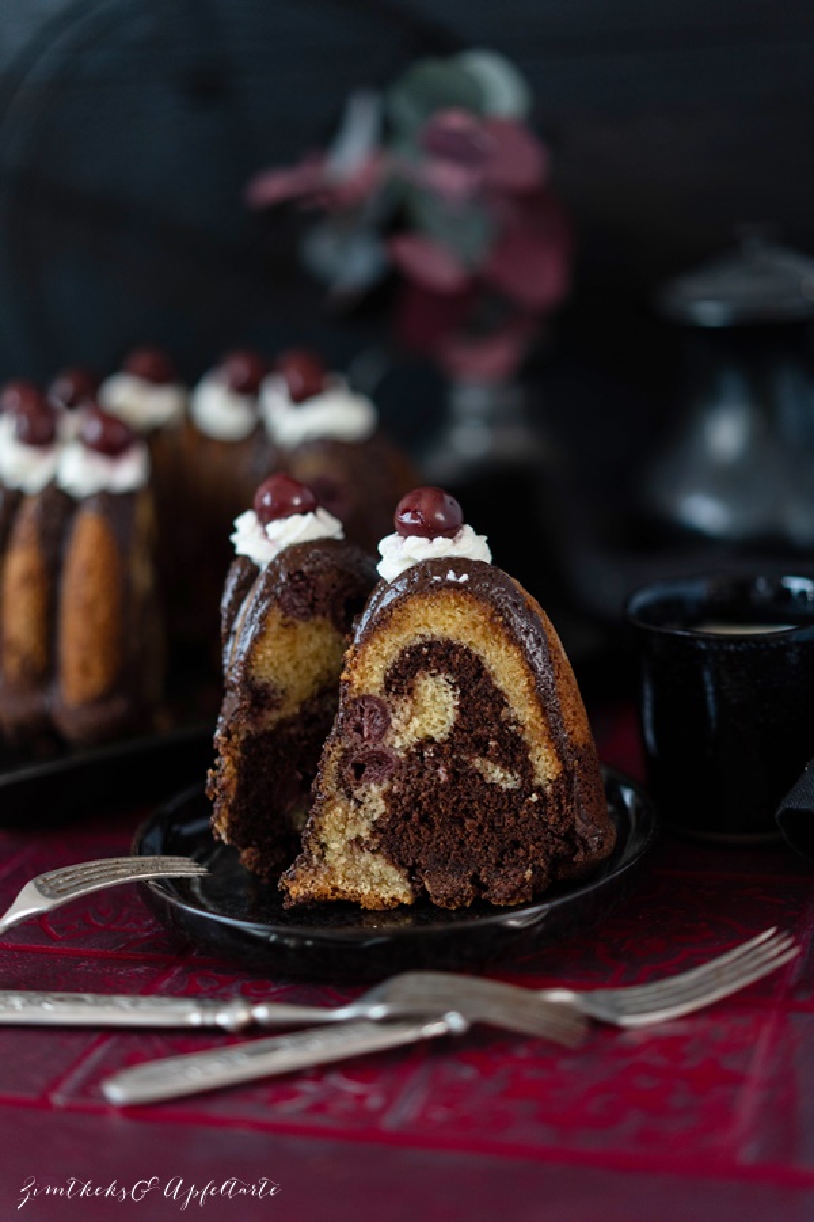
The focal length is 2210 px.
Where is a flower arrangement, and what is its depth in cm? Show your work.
Location: (440, 211)
Endpoints: (380, 94), (516, 368)
Apparent size = sqrt((516 - 380)^2 + (368 - 94)^2) = 306 px
Actual size ≈ 13.1 cm
Depth = focal length * actual size / apparent size = 2210 * 13.1 / 306 = 94.6 cm
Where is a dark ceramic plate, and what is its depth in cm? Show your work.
Location: (361, 933)
Endpoints: (153, 909), (626, 892)
Apparent size = sqrt((626 - 153)^2 + (909 - 892)^2) = 473 px
Actual size ≈ 12.7 cm
Depth = focal length * actual size / apparent size = 2210 * 12.7 / 473 = 59.3 cm
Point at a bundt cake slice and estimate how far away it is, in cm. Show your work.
Location: (452, 737)
Endpoints: (448, 904), (456, 505)
Apparent size = sqrt((456 - 448)^2 + (904 - 505)^2) = 399 px
Actual size ≈ 11.2 cm
Depth = focal length * actual size / apparent size = 2210 * 11.2 / 399 = 62.0 cm
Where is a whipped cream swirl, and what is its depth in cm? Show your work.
Location: (316, 413)
Endpoints: (261, 409), (376, 418)
Apparent size = sqrt((376 - 261)^2 + (418 - 409)^2) = 115 px
Actual size ≈ 4.4 cm
Depth = focal length * actual size / apparent size = 2210 * 4.4 / 115 = 84.6 cm
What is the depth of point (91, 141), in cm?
103.1
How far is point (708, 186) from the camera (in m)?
0.98
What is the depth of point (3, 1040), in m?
0.58
